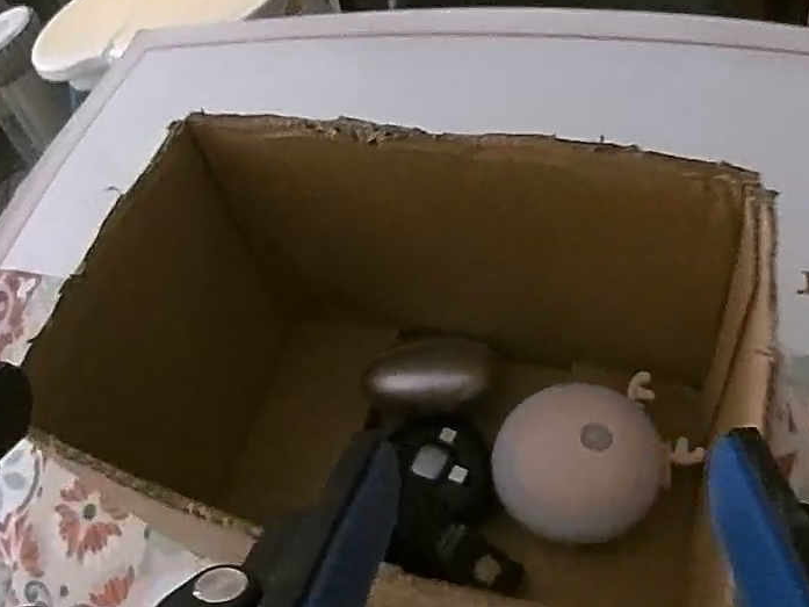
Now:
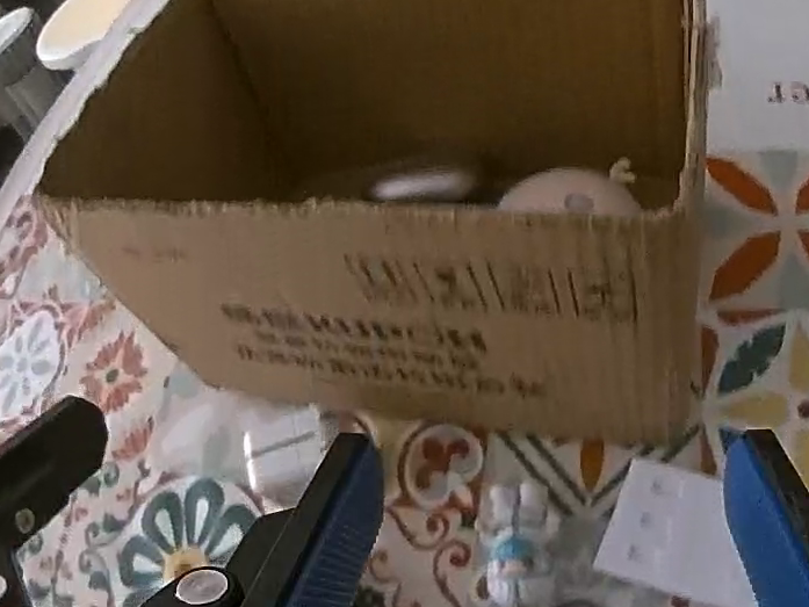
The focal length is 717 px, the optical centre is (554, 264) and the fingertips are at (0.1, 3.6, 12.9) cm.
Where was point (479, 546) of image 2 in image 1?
out of view
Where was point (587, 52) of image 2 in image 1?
[625, 278]
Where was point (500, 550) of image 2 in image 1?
out of view
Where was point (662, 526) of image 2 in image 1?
out of view
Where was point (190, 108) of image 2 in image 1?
[178, 278]
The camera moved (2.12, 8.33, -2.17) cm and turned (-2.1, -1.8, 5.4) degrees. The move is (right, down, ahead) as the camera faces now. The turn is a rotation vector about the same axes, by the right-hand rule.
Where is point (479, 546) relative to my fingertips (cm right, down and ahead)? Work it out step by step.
Same point in image 1: out of view, so can't triangulate
Depth by eye ≈ 27.5 cm
Right of the camera ≈ -3.0 cm
Down from the camera ≈ 11.5 cm
From the fingertips = (right, down, depth) - fingertips = (-3.0, 11.5, 27.5) - (0.1, 3.6, 12.9) = (-3.1, 7.9, 14.6) cm
Would closing now pinch that exact spot? no
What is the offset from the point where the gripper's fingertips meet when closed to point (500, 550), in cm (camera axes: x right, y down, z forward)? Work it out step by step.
Same point in image 1: out of view, so can't triangulate
Depth by eye ≈ 25.0 cm
Right of the camera ≈ -2.0 cm
Down from the camera ≈ 10.6 cm
From the fingertips = (right, down, depth) - fingertips = (-2.0, 10.6, 25.0) - (0.1, 3.6, 12.9) = (-2.1, 7.0, 12.1) cm
Would closing now pinch that exact spot? no
